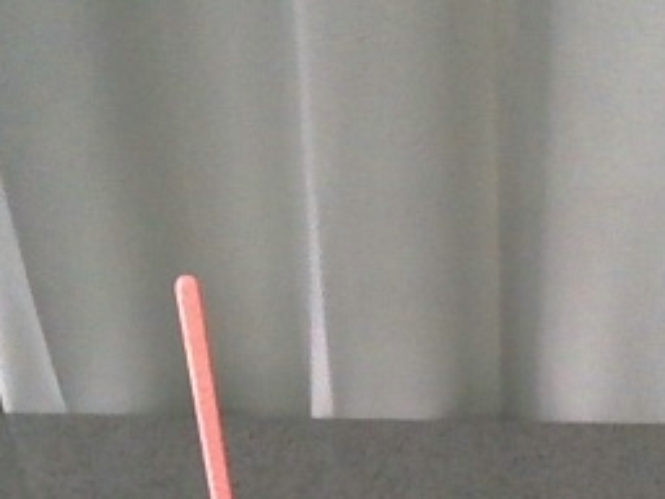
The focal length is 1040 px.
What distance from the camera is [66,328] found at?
65.5 cm

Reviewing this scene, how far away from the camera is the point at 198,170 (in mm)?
638

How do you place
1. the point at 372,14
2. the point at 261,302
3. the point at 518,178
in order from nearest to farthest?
1. the point at 372,14
2. the point at 518,178
3. the point at 261,302

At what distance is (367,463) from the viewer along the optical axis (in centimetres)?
60.2

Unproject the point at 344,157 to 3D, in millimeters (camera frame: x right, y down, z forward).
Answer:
(8, -49, 577)

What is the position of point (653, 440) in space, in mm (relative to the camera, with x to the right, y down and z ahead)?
(194, 115, 601)

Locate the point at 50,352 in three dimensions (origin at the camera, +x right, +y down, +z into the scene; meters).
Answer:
(-0.173, 0.065, 0.663)

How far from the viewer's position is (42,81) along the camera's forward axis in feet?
1.924

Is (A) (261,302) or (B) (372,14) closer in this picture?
(B) (372,14)

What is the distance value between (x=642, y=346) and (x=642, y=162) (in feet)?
0.381

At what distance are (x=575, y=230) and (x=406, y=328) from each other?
11.7cm

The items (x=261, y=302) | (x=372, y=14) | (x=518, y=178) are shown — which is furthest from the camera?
(x=261, y=302)

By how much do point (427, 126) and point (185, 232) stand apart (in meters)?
0.172

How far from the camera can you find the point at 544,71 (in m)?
0.565

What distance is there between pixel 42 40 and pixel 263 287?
0.628 feet

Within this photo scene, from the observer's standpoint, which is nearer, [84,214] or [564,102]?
[564,102]

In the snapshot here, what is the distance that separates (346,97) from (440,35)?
0.193 feet

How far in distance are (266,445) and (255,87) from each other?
0.691 feet

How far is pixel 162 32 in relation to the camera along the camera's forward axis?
1.983 ft

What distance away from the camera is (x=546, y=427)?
0.622 metres

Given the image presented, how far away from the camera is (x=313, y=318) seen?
24.93 inches

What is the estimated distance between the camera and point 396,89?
561 millimetres

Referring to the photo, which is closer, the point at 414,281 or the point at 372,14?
the point at 372,14
